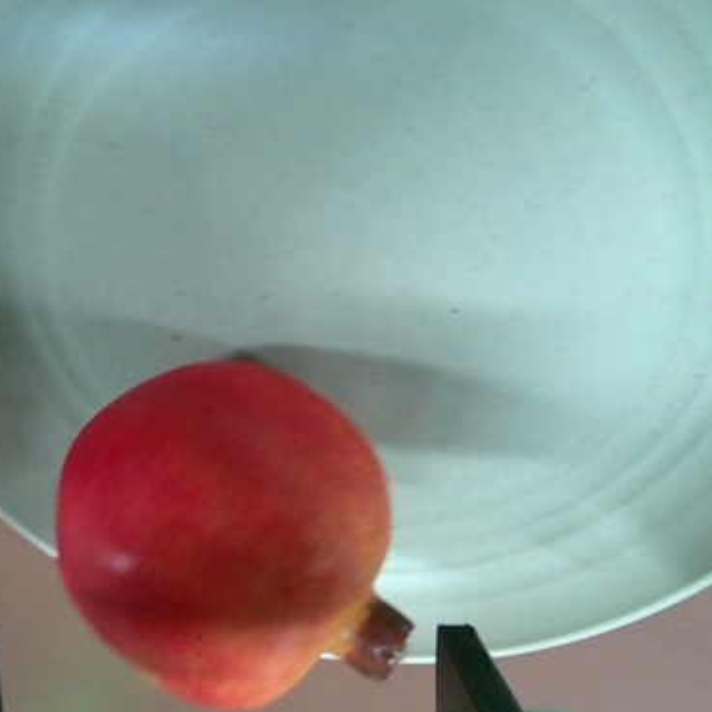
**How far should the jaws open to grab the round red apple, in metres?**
approximately 0.081 meters

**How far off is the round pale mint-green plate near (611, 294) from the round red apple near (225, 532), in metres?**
approximately 0.100 meters

